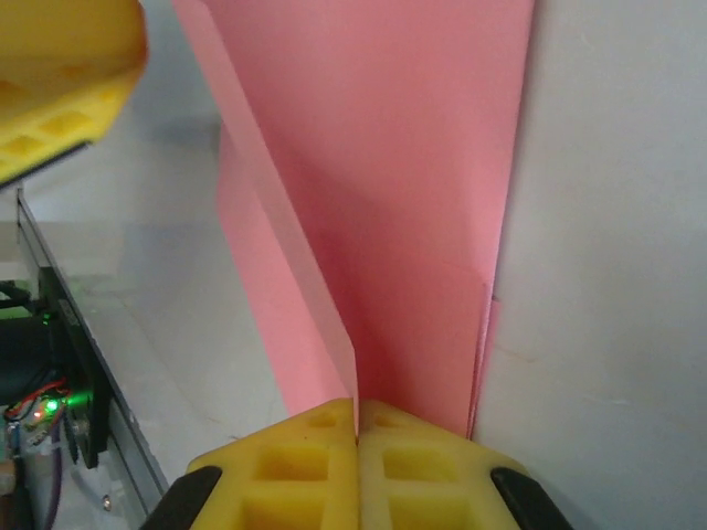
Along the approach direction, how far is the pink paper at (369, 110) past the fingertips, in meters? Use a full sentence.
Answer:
Along the tool axis, the pink paper at (369, 110) sits beyond the tool tip by 0.029 m.
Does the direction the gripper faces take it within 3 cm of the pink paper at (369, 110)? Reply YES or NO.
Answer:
NO
